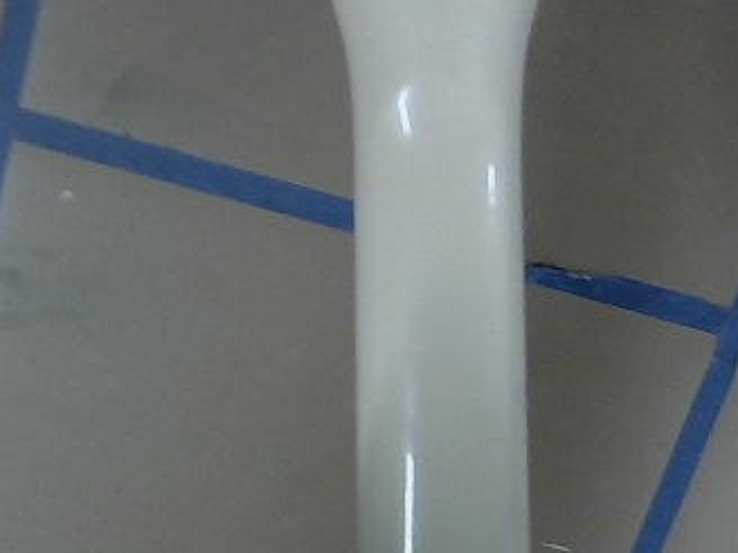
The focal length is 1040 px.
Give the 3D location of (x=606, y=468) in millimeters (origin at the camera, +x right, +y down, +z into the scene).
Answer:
(79, 64, 342)

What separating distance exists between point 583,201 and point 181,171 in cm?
12.3

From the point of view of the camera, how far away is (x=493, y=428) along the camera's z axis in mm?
141

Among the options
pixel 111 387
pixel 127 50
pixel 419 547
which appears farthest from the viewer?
pixel 111 387

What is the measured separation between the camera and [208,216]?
319mm

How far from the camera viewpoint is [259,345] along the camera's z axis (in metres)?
0.329

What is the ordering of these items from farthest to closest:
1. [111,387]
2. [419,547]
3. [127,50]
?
[111,387]
[127,50]
[419,547]

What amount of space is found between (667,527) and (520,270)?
0.233 metres

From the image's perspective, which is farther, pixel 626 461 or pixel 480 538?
pixel 626 461

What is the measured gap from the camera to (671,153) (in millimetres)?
318

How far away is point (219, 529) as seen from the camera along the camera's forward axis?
0.344 meters

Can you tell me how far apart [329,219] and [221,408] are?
2.79 inches

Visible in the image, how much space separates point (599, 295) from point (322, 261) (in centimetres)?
8.8

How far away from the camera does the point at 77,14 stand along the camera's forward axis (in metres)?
0.304

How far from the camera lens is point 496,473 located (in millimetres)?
141

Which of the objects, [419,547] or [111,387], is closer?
[419,547]

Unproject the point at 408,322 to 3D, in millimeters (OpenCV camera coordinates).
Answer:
(5, 6, 142)

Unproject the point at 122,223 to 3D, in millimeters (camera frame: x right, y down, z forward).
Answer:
(-75, -16, 319)

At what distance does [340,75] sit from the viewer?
31.0cm

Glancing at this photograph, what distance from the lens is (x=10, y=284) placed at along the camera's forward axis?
32.2 cm

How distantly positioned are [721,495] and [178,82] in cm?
22.1

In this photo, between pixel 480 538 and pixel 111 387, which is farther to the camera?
pixel 111 387
